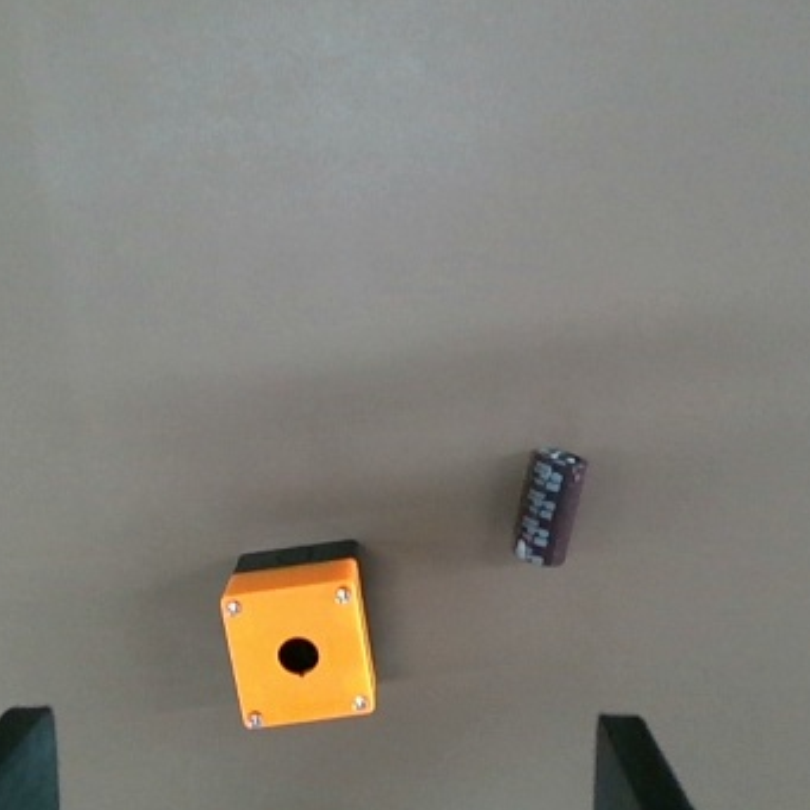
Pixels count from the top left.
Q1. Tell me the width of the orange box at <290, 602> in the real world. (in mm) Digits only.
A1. 75

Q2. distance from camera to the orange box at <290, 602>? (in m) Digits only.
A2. 0.484

